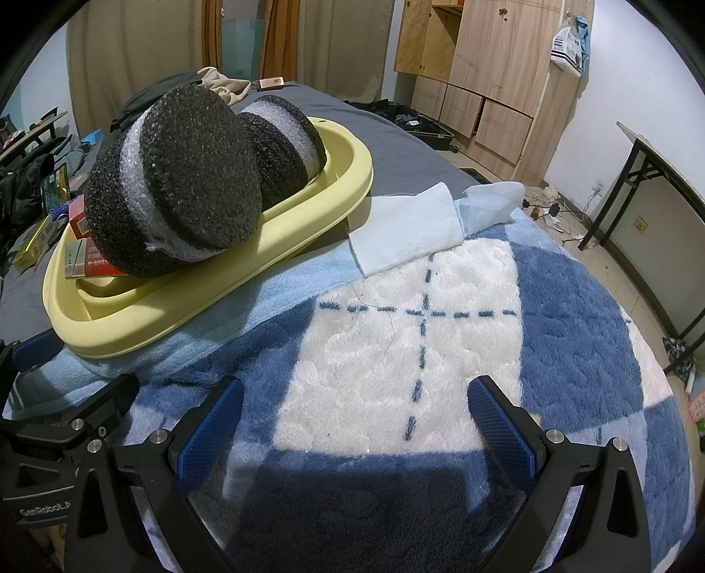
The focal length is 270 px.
How far off is the blue-and-white blanket at (x=418, y=309) from whoever took this picture? Measure in cm. Reply in plain English. I'd say 12.5 centimetres.
For this image, determine the depth of the pale yellow basin at (x=272, y=238). Measure in cm. Reply in plain English. 11.0 centimetres or so.
Guess how far the spot at (x=397, y=87) is from the lens. Measure in cm. Reply in plain English. Roughly 166.3 centimetres.
Which is nearer to us in this shot, the spot at (x=573, y=399) or the spot at (x=415, y=103)? Reply in plain English. The spot at (x=573, y=399) is closest.
